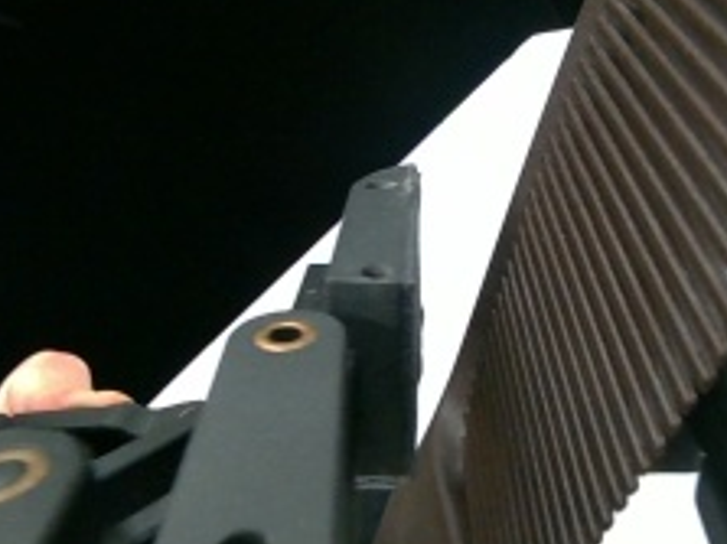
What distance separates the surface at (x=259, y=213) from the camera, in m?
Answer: 1.270 meters.
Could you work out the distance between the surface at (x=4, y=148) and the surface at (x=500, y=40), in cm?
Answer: 87.9 centimeters.
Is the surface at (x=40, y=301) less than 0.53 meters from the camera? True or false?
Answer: False.
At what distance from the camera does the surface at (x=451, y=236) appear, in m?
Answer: 0.437 meters.
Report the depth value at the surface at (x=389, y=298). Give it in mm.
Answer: 82 millimeters.
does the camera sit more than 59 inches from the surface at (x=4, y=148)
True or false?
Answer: False.
